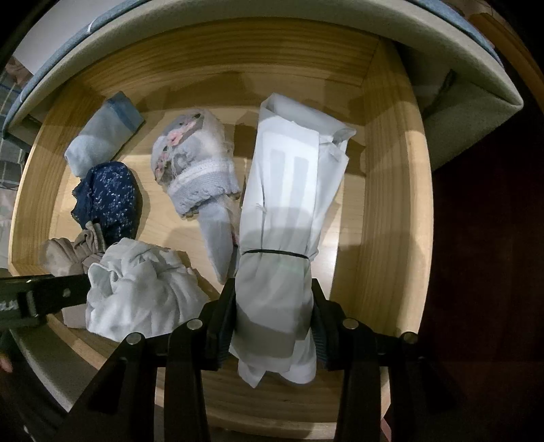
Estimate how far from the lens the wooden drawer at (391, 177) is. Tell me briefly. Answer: About 11.0 cm from the camera.
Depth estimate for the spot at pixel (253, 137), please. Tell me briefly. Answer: I'd estimate 16.3 cm.
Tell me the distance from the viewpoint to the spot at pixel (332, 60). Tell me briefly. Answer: I'd say 14.7 cm.
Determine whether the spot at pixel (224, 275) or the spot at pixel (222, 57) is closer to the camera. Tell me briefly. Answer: Should be the spot at pixel (224, 275).
